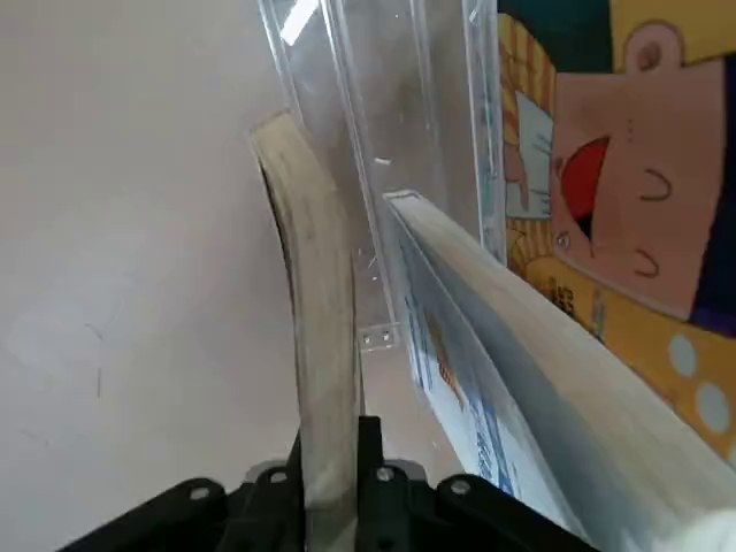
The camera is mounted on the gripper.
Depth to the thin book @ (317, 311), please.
10.9 cm
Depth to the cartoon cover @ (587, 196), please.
13.5 cm
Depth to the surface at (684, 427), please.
11.3 cm
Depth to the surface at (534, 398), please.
13.8 cm
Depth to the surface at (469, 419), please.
24.7 cm
